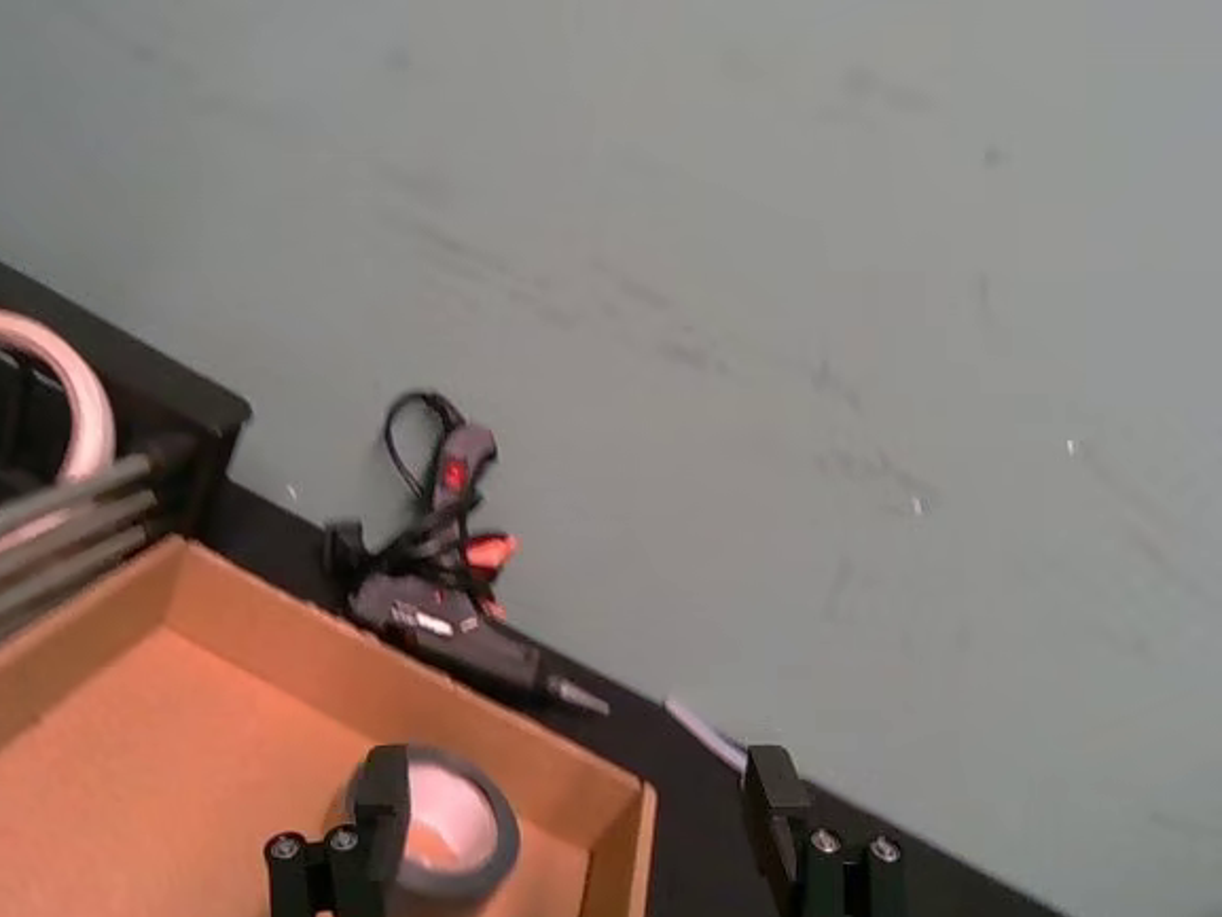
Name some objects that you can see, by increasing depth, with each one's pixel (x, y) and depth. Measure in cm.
1. gray tape roll: [414, 877]; 24.4 cm
2. black glue gun: [428, 594]; 36.4 cm
3. white cable: [729, 752]; 40.8 cm

